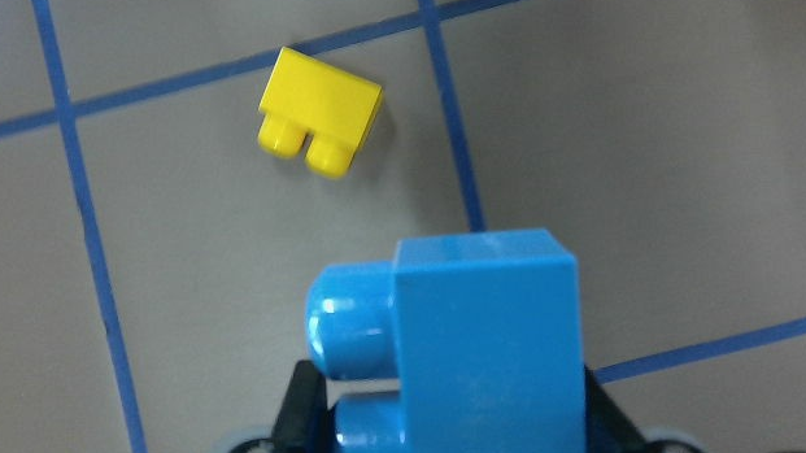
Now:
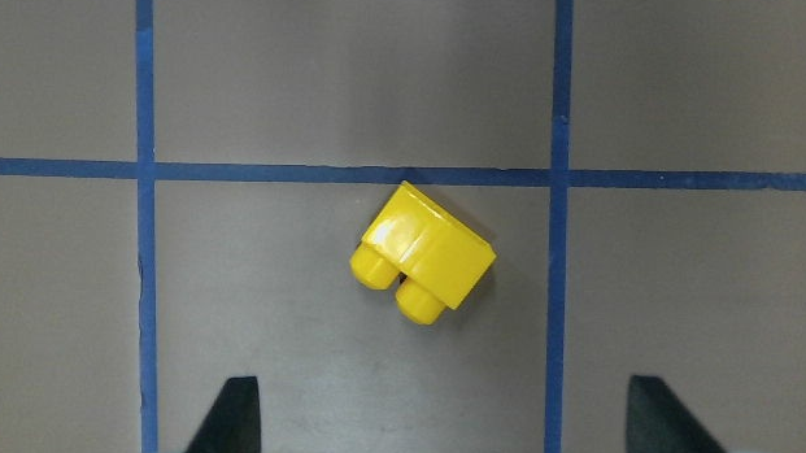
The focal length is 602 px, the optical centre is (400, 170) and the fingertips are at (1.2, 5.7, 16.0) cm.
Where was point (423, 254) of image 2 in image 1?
[316, 105]
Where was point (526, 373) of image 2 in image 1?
[446, 205]
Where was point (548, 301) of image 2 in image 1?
[449, 133]
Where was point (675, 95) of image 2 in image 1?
out of view
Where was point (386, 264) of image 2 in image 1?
[289, 127]
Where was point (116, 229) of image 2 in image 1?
[50, 174]
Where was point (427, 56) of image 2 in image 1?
out of view
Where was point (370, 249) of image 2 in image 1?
[271, 116]
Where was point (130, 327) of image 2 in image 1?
[81, 264]
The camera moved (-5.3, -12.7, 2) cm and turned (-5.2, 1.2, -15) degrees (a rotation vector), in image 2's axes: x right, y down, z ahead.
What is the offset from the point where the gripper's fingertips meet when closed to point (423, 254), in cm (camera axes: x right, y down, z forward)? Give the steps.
Same point in image 1: (316, 105)
Lens distortion: small
With the camera's turn undone = (316, 105) rotated by (5.2, -1.2, 15) degrees = (329, 28)
Disparity in y = 28 - 254 = -226 px
Pixels from centre = 28 - 170 = -142 px
Depth = (focal length * move down - pixels from centre * move ahead) / disparity = (602 * (-12.7) - (-142) * 2) / (-226) = (-7645.4 - (-284)) / (-226) = -7361.4 / (-226) = 32.6 cm
Right of the camera = (x - centre x) * depth / focal length = (423 - 400) * 32.6 / 602 = 1.2 cm
Down from the camera = (y - centre y) * depth / focal length = (254 - 170) * 32.6 / 602 = 4.5 cm
From the fingertips = (right, down, depth) - fingertips = (1.2, 4.5, 32.6) - (1.2, 5.7, 16.0) = (0.0, -1.2, 16.6) cm
Is that point where the fingertips would close? no
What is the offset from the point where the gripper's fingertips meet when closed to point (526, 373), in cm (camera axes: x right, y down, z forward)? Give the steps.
Same point in image 1: (446, 205)
Lens distortion: small
With the camera's turn undone = (446, 205) rotated by (5.2, -1.2, 15) degrees = (430, 160)
Disparity in y = 160 - 373 = -213 px
Pixels from centre = 160 - 170 = -10 px
Depth = (focal length * move down - pixels from centre * move ahead) / disparity = (602 * (-12.7) - (-10) * 2) / (-213) = (-7645.4 - (-20)) / (-213) = -7625.4 / (-213) = 35.8 cm
Right of the camera = (x - centre x) * depth / focal length = (526 - 400) * 35.8 / 602 = 7.5 cm
Down from the camera = (y - centre y) * depth / focal length = (373 - 170) * 35.8 / 602 = 12.1 cm
From the fingertips = (right, down, depth) - fingertips = (7.5, 12.1, 35.8) - (1.2, 5.7, 16.0) = (6.3, 6.4, 19.8) cm
Is that point where the fingertips would close? no
